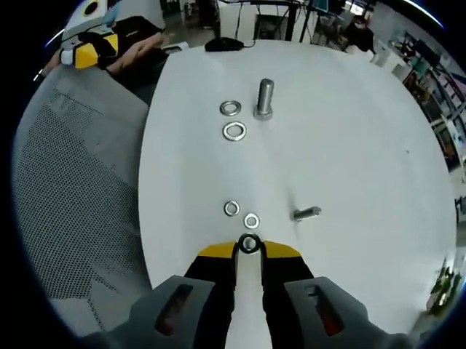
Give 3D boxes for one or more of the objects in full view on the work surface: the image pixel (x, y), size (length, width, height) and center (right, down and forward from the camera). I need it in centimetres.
silver metal bolt: [298, 215], [1.2, 0.7, 6.3], [7.7, 4.4, 15.1] cm
silver metal bolt: [263, 111], [2.9, 2.0, 6.9], [4.5, -10.7, 20.5] cm

